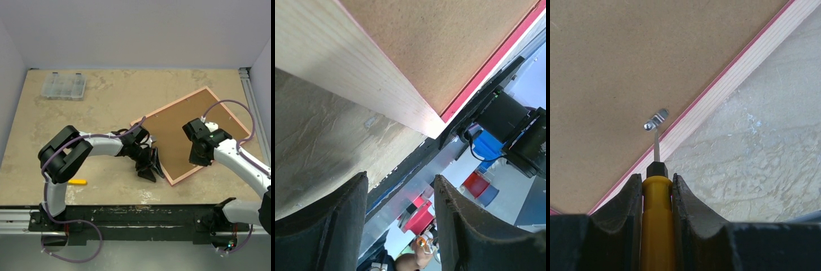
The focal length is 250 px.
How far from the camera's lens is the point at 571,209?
0.206 metres

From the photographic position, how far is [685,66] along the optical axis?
0.574 feet

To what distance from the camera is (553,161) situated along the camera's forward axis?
18.6 cm

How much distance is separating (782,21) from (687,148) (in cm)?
11.6

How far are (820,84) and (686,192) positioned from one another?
162 millimetres

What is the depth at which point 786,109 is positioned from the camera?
215mm

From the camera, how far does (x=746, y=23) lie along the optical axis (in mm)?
172

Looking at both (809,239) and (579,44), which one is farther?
(579,44)

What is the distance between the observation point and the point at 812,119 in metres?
0.223

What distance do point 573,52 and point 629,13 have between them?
0.045 metres

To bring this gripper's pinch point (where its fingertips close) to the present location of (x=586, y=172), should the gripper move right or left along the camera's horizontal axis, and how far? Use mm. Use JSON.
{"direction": "left", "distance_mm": 65}

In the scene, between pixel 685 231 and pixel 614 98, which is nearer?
pixel 685 231

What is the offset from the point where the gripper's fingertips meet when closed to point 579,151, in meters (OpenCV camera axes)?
(-0.067, -0.016, 0.039)

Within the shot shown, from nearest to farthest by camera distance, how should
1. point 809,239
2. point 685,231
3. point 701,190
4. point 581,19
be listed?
1. point 809,239
2. point 685,231
3. point 581,19
4. point 701,190

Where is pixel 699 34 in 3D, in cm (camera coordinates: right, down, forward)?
(0.9, -6.8, 16.8)

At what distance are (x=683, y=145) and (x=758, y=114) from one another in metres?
0.067

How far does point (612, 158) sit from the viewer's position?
193 mm

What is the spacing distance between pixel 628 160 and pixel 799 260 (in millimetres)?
176

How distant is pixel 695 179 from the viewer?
228mm

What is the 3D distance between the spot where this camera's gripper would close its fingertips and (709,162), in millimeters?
85

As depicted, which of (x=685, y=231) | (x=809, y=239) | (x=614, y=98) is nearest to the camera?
(x=809, y=239)

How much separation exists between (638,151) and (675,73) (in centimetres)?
6.7

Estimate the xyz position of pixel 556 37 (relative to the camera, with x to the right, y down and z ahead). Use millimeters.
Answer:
(-84, -64, 152)

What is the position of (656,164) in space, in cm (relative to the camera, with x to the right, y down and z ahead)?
(-1.8, 1.7, 14.5)

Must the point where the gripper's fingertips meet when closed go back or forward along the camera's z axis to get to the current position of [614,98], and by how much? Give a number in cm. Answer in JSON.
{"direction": "forward", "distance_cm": 2.7}

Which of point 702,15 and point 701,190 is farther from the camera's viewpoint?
point 701,190

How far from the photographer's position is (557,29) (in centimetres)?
15.1
